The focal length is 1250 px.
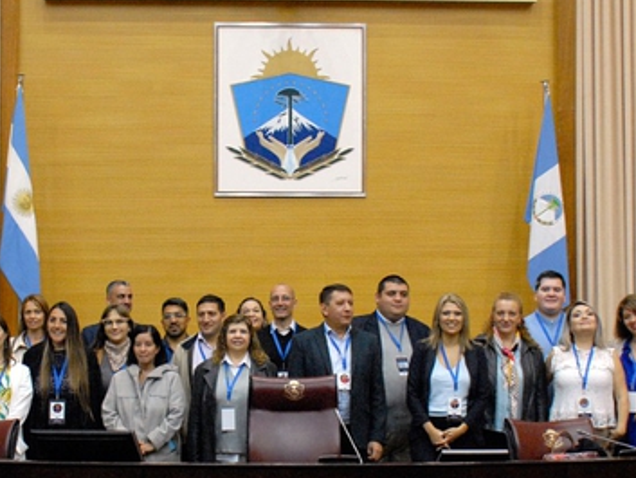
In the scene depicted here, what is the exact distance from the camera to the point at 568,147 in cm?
802

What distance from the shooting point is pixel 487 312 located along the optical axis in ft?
26.2

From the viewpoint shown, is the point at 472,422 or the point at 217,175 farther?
the point at 217,175

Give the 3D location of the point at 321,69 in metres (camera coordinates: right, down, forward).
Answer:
(0.02, -1.07, 7.89)

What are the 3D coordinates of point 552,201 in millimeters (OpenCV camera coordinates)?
(1429, -230, 7699)

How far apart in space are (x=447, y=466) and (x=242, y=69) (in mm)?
4013

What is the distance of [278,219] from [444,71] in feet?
4.66

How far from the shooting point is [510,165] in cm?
802

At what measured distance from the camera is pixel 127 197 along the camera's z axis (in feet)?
25.5

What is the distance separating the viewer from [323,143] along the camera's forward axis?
786cm

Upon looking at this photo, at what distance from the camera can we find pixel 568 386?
5549 mm

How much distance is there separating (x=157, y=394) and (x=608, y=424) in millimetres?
1994

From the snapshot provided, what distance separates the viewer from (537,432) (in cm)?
508

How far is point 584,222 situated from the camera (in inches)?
315

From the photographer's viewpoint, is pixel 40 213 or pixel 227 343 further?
pixel 40 213

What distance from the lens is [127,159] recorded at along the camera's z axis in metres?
7.79

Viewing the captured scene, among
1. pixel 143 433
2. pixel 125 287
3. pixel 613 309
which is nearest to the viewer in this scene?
pixel 143 433

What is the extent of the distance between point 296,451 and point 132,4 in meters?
3.69

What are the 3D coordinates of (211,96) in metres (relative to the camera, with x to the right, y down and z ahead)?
(-0.67, -0.89, 7.83)

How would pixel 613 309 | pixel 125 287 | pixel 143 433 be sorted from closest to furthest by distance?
1. pixel 143 433
2. pixel 125 287
3. pixel 613 309

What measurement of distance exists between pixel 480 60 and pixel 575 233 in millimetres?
1258

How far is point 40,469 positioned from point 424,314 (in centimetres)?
385

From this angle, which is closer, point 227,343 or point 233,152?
point 227,343
